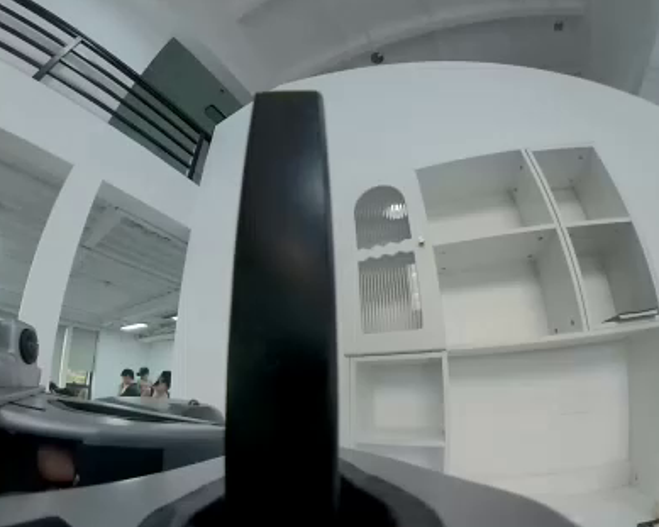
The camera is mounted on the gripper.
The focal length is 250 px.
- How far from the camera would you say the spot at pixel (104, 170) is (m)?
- About 1.359 m
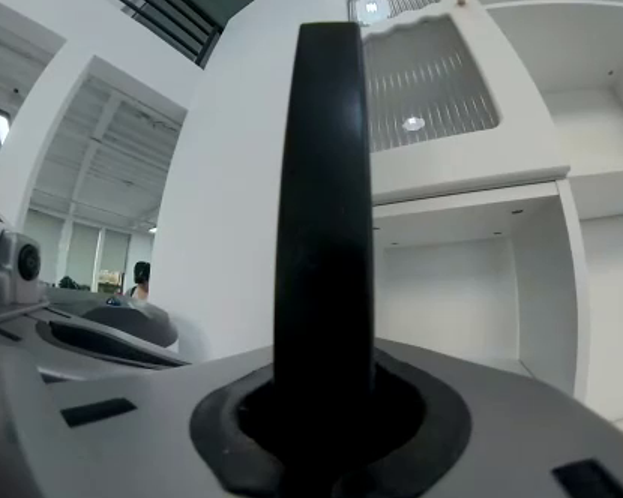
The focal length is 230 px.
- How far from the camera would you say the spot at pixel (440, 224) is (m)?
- About 0.273 m
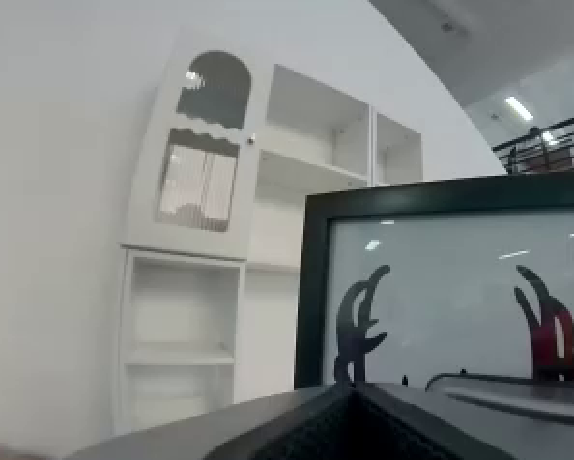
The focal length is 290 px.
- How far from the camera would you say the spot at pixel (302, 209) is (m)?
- About 1.137 m
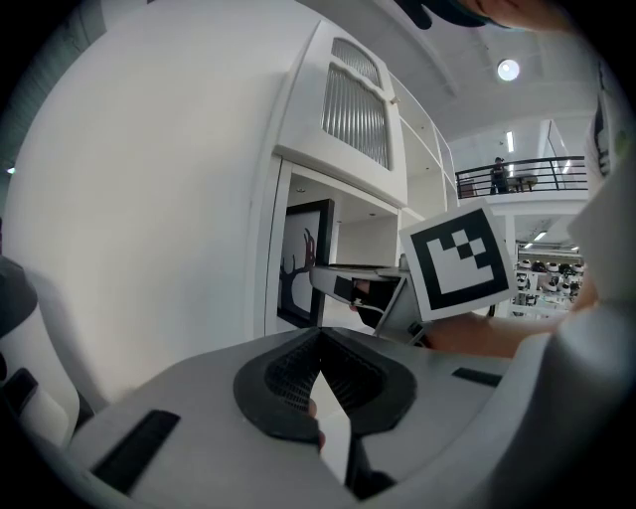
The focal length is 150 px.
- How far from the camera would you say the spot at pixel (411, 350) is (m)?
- About 0.067 m
